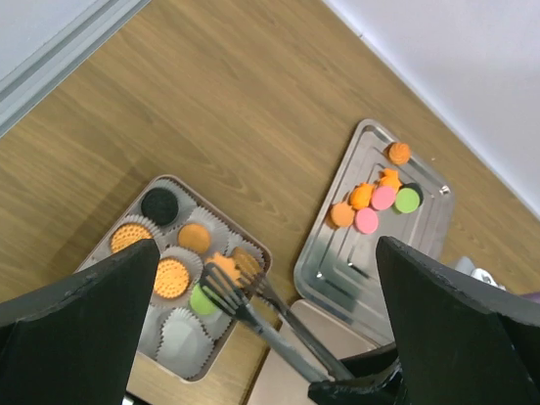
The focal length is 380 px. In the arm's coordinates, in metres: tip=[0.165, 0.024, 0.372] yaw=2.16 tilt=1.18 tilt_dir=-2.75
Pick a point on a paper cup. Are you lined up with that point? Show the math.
Paper cup: at (185, 348)
Going straight down, the gripper lands at: (141, 283)
Gap right in the picture: about 0.053 m
Gap up in the picture: about -0.076 m
Picture right, in the arm's axes = (cos(yaw), sin(yaw)) = (cos(2.16), sin(2.16)) = (-0.556, 0.831)
Picture up, in the arm's axes = (-sin(yaw), cos(yaw)) = (-0.831, -0.556)
Move = gap right * picture right + gap up * picture up = 0.053 * (-0.556, 0.831) + (-0.076) * (-0.831, -0.556) = (0.034, 0.086) m
Target = tip + move = (0.165, 0.024) + (0.034, 0.086) = (0.199, 0.110) m
Distance to move = sqrt(0.034^2 + 0.086^2) = 0.092 m
Lined up (within 0.02 m)? 0.092 >= 0.02, so no
